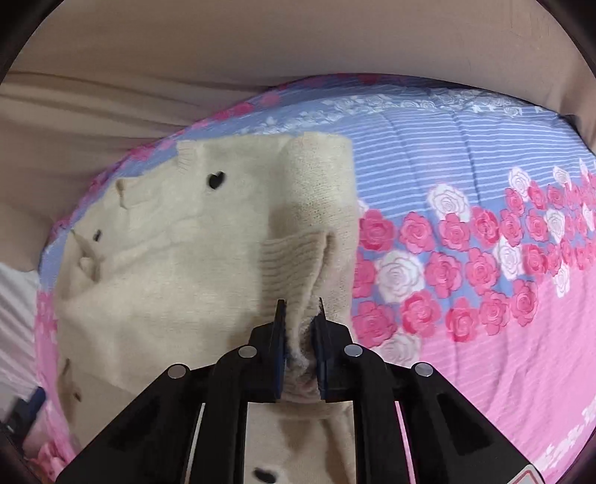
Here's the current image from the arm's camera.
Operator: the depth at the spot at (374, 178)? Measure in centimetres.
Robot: About 17.9 cm
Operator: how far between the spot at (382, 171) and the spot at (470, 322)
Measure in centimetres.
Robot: About 14.1 cm
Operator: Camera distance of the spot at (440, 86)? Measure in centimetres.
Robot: About 21.2 cm
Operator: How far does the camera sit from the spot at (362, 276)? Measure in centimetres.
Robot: About 16.0 cm
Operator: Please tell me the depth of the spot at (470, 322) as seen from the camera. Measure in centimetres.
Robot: About 12.8 cm
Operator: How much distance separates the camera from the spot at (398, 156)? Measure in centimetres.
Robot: About 17.8 cm
